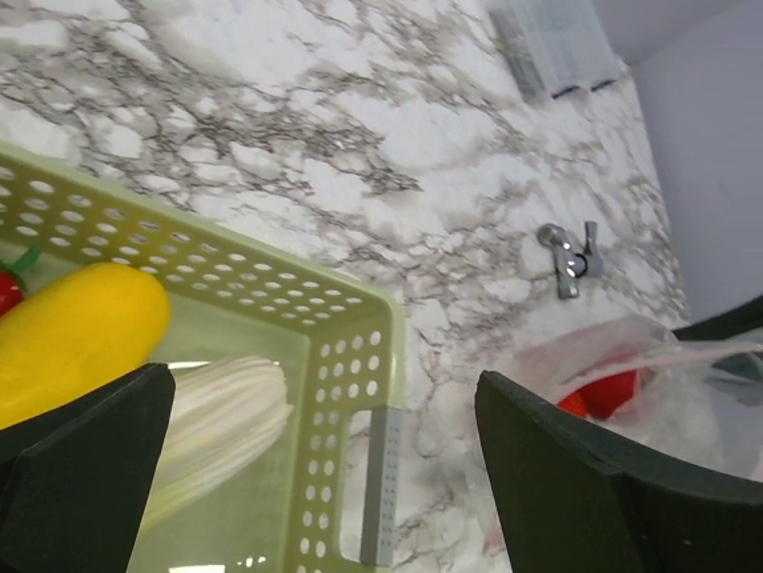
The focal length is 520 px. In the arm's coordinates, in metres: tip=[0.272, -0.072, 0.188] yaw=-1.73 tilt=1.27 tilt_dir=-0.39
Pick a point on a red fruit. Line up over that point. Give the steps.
Red fruit: at (605, 395)
Spot straight below the gripper: (180, 423)
Gap right in the image ≈ 0.397 m
Gap up in the image ≈ 0.053 m
Image right, in the arm's axes = (cos(yaw), sin(yaw)) = (cos(-1.73), sin(-1.73)) = (-0.159, -0.987)
Image up, in the arm's axes = (-sin(yaw), cos(yaw)) = (0.987, -0.159)
Move = gap right * image right + gap up * image up = 0.397 * (-0.159, -0.987) + 0.053 * (0.987, -0.159) = (-0.011, -0.400) m
Goal = tip + move = (0.272, -0.072) + (-0.011, -0.400) = (0.261, -0.472) m
Distance to move = sqrt((-0.011)^2 + (-0.400)^2) = 0.400 m
Lined up to begin with (within 0.02 m)? 0.400 >= 0.02, so no
